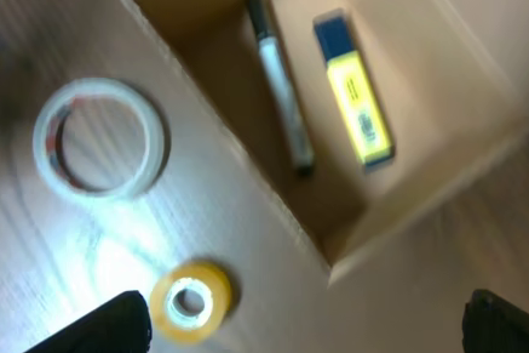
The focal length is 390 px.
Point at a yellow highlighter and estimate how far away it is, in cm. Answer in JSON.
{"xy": [360, 108], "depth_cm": 29.0}
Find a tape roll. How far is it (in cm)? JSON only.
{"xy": [91, 87], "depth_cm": 29.3}
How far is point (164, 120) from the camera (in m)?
0.30
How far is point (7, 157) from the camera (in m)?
0.30
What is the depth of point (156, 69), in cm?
29.9
